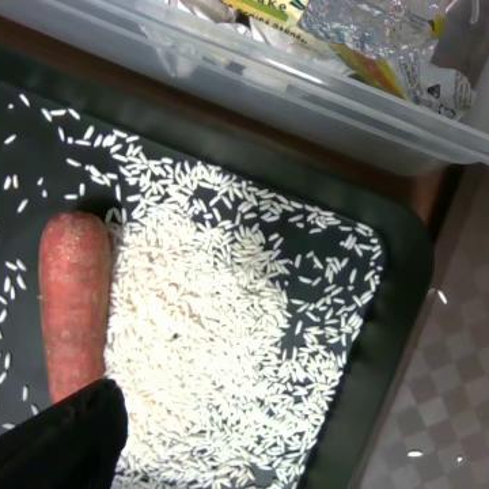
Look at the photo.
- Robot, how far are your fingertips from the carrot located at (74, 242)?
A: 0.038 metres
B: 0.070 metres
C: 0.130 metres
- C
